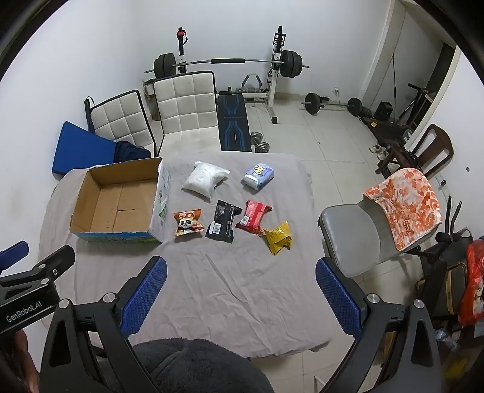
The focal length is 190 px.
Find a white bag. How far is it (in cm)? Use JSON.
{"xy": [205, 176], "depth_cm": 59.6}
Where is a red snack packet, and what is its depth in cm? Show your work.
Position in the image: (256, 209)
Edge pixels: (248, 231), (259, 202)
Size in pixels = √((259 - 248)² + (231 - 202)²) = 31 px
Real size ≈ 9.7 cm
Depth = focal length × real size / size in pixels = 190 × 9.7 / 31 = 59.5 cm
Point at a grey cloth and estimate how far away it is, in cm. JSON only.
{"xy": [254, 302], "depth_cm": 46.2}
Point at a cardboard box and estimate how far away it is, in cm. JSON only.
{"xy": [121, 201], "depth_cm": 59.7}
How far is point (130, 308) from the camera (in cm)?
7.1
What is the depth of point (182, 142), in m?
1.183
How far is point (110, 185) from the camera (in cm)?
62.7
